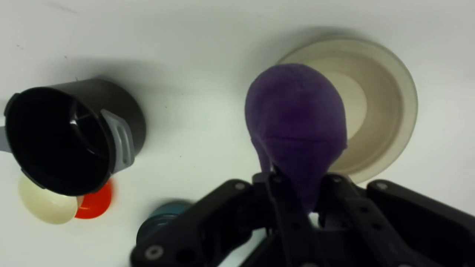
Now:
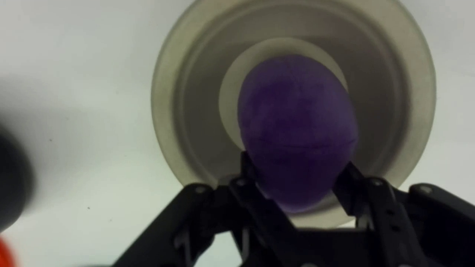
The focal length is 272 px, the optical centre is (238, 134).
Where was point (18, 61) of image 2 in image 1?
[157, 52]
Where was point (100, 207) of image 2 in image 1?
[190, 157]
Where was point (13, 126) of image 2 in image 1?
[142, 95]
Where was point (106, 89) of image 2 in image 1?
[214, 77]
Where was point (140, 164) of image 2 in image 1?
[226, 129]
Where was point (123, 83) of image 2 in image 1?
[226, 74]
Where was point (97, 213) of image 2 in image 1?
[187, 161]
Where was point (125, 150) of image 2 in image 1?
[218, 118]
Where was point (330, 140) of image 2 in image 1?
moved
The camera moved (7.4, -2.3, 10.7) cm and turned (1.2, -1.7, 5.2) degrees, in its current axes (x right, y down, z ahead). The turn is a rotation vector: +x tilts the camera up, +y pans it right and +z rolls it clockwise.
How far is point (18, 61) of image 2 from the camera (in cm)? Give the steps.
In image 1: (157, 52)
Lens distortion: small
With the camera's turn undone = (157, 52) rotated by (-1.2, 1.7, -5.2) degrees = (159, 66)
Parallax in x = 159 - 18 = 141 px
Pixels from centre = 159 - 238 = -79 px
Depth = (focal length * move right - pixels from centre * move ahead) / parallax = (272 * 7.4 - (-79) * 10.7) / 141 = (2012.8 - (-845.3)) / 141 = 2858.1 / 141 = 20.3 cm
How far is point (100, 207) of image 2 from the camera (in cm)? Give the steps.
In image 1: (190, 157)
Lens distortion: small
With the camera's turn undone = (190, 157) rotated by (-1.2, 1.7, -5.2) degrees = (201, 167)
Parallax in x = 201 - 100 = 101 px
Pixels from centre = 201 - 238 = -37 px
Depth = (focal length * move right - pixels from centre * move ahead) / parallax = (272 * 7.4 - (-37) * 10.7) / 101 = (2012.8 - (-395.9)) / 101 = 2408.7 / 101 = 23.8 cm
